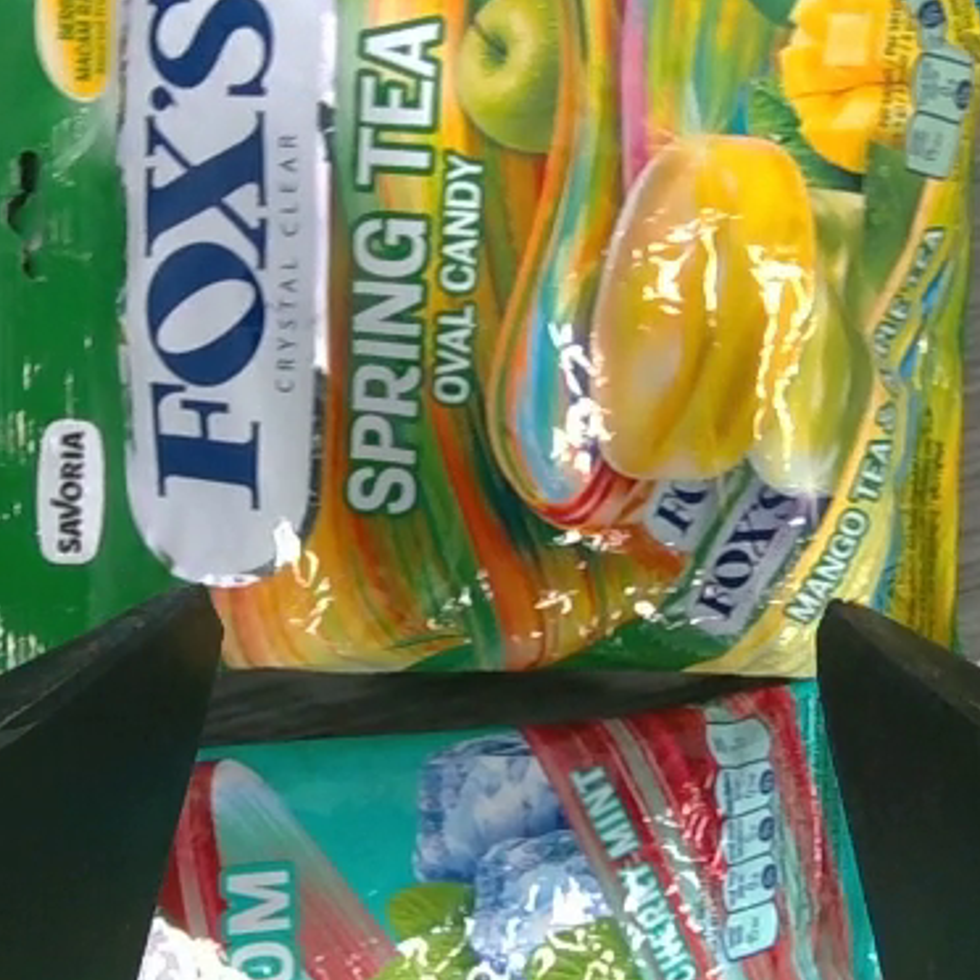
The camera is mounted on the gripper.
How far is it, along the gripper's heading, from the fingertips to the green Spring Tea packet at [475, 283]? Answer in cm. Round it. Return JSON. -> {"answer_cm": 4}
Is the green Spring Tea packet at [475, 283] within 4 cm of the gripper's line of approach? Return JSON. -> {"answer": true}
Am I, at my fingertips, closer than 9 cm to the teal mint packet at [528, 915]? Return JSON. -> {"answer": true}
